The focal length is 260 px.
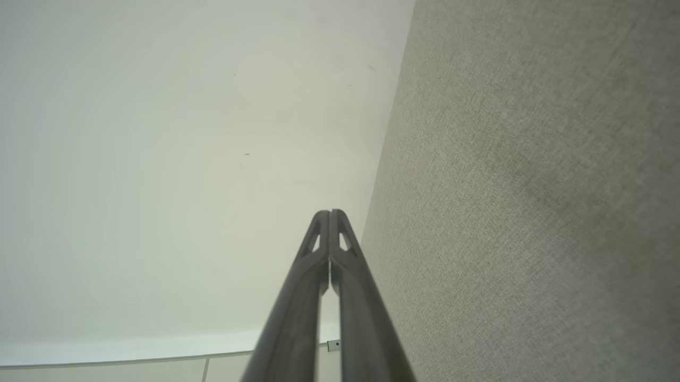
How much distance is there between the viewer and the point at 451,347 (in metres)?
0.215

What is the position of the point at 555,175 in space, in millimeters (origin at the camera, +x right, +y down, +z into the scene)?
(106, -18, 126)

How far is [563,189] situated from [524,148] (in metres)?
0.034

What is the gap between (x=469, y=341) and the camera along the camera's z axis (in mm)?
193

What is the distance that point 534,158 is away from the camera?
0.451 feet

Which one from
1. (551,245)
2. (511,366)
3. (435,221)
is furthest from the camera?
(435,221)

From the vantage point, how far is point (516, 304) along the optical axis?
0.150 m

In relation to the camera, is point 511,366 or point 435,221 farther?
point 435,221

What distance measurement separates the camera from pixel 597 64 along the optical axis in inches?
4.11

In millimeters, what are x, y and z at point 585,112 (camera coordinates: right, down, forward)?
(108, -44, 111)

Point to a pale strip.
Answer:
(132, 347)

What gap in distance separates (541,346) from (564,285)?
0.038 meters

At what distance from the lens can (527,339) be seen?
0.472 feet

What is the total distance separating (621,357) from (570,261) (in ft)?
0.139

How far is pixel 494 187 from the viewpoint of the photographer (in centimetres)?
16.7

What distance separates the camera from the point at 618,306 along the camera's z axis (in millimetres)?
100

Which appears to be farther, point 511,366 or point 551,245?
point 511,366

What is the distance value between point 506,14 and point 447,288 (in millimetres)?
199
